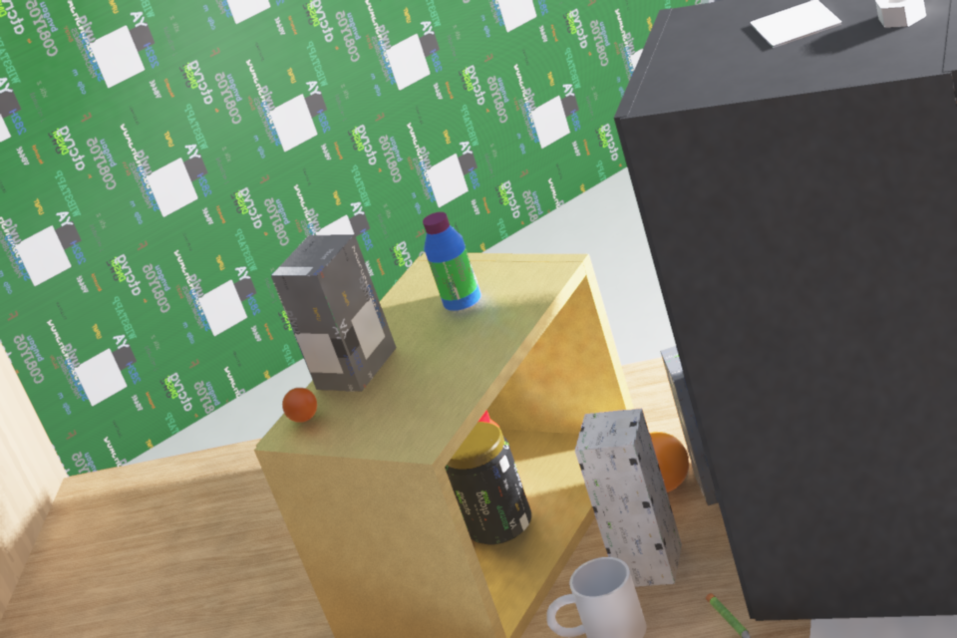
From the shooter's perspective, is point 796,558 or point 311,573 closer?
point 796,558

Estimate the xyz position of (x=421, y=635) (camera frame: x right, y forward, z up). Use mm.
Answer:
(-66, 2038, -365)

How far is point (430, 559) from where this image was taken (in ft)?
6.39

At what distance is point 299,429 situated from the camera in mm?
1990

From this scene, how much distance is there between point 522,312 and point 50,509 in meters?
0.87

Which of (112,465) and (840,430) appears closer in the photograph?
(840,430)

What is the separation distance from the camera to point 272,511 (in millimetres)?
2384

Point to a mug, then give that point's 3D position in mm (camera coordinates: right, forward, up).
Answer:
[601, 602], at (134, 1921, -309)

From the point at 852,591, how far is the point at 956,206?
1.592 ft

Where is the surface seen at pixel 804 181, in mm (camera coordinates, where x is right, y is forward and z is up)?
(299, 1615, 125)

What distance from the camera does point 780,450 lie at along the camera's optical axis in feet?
5.89

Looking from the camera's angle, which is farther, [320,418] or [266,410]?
[266,410]

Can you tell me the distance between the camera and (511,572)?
2100 mm

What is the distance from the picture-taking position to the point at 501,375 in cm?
197.3

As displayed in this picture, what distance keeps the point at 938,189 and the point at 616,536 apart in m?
0.61

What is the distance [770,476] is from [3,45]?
7.832 feet

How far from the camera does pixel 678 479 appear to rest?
2146mm

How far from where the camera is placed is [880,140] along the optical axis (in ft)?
5.16
